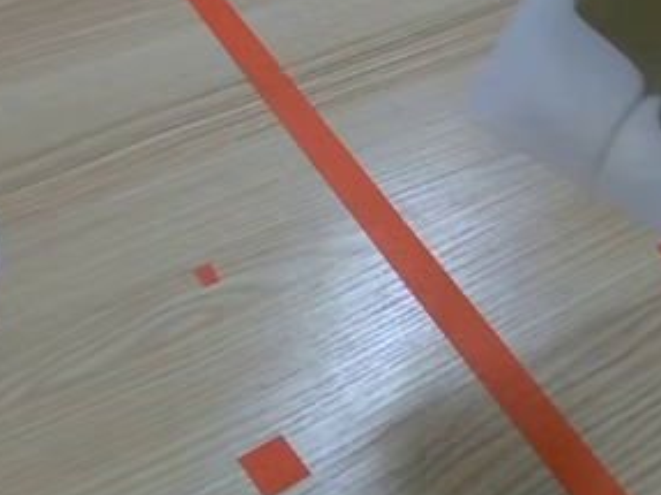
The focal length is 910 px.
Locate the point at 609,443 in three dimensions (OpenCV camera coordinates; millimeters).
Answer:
(108, 76, 362)

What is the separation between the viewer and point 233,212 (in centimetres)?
41.1

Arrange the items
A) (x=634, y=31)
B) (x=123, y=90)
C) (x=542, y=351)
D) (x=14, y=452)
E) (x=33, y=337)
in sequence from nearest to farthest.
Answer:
1. (x=634, y=31)
2. (x=14, y=452)
3. (x=33, y=337)
4. (x=542, y=351)
5. (x=123, y=90)

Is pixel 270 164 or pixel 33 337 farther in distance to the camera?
pixel 270 164

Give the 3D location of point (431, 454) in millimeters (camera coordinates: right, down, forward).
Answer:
(38, 79, 351)

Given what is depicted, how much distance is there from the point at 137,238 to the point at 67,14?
0.524ft

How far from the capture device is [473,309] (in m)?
0.393

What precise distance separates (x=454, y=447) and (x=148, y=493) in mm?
116

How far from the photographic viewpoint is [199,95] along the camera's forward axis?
454 millimetres

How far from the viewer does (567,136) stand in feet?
0.872

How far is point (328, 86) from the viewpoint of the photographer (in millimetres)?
467

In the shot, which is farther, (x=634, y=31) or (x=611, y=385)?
(x=611, y=385)

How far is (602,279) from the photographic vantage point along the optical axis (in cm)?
41.0

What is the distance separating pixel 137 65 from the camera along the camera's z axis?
0.462 meters

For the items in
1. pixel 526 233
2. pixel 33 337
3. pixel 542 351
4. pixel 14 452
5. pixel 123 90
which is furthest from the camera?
pixel 123 90

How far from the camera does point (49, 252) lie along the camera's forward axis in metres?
0.386

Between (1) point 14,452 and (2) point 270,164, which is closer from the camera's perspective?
(1) point 14,452

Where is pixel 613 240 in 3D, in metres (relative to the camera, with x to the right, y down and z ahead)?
(0.130, -0.004, 0.425)

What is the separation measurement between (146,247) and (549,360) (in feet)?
0.581

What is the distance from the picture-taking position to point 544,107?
10.41 inches

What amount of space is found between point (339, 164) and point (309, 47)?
8.6cm

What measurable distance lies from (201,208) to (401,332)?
0.351 feet

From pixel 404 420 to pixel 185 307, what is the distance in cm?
10.0
